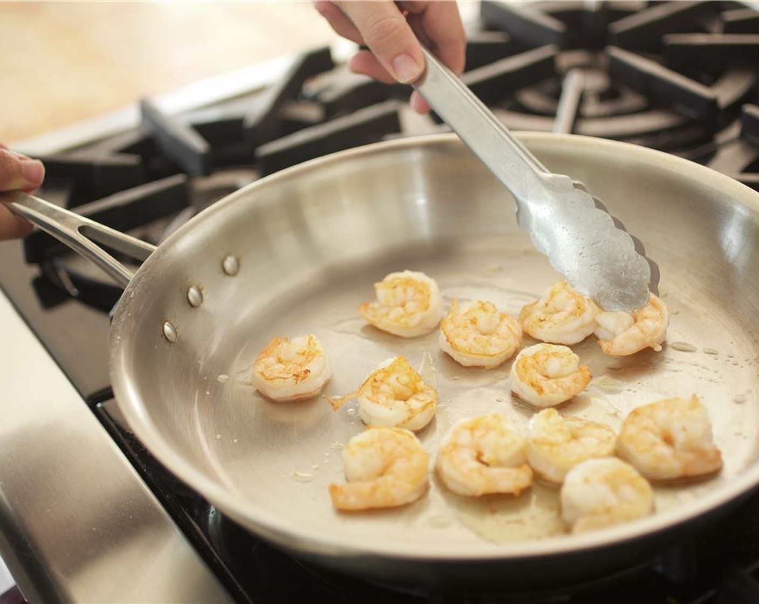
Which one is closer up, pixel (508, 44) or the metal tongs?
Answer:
Looking at pixel (508, 44) and the metal tongs, the camera sits closer to the metal tongs.
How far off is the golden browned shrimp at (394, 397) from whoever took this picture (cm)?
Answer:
Looking through the camera, the golden browned shrimp at (394, 397) is about 57.4 centimetres away.
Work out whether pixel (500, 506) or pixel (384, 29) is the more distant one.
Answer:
Out of pixel (500, 506) and pixel (384, 29), the one further from the camera is pixel (384, 29).
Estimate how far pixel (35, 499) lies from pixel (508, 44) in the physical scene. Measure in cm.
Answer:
Going straight from pixel (508, 44) to pixel (35, 499) covers 46.6 centimetres.
